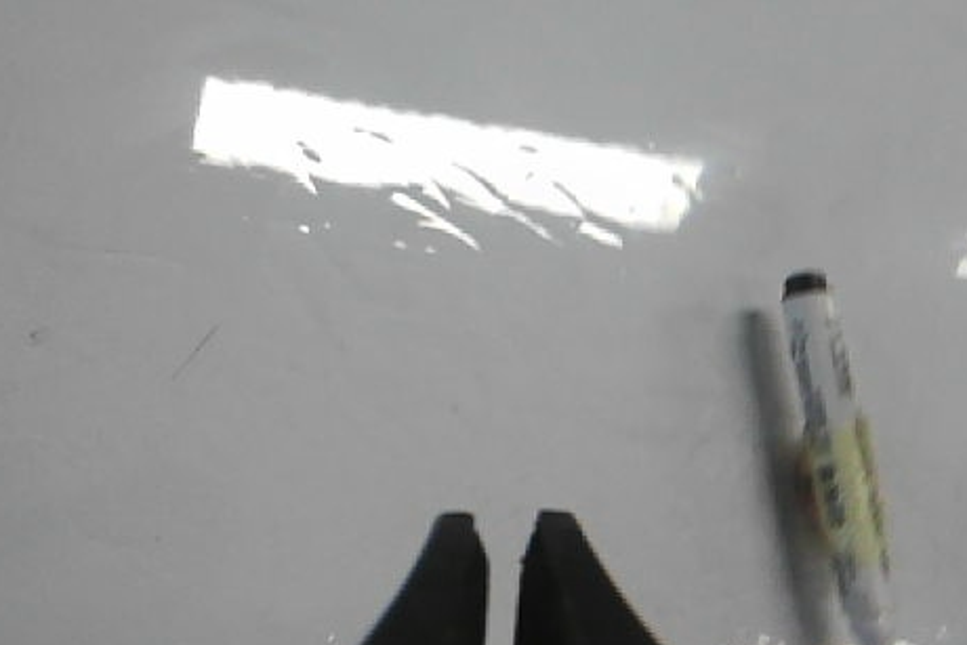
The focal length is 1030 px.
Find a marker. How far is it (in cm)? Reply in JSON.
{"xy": [837, 448], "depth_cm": 30.9}
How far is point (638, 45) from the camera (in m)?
0.345
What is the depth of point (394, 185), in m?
0.298
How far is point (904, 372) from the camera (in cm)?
36.2
